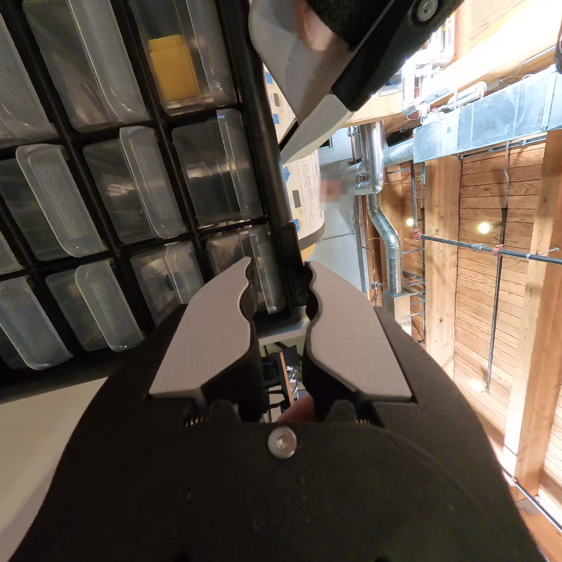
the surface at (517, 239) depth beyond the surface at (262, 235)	2.26 m
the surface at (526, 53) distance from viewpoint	1.58 m
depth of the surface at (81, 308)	0.14 m
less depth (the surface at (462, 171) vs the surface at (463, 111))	the surface at (463, 111)
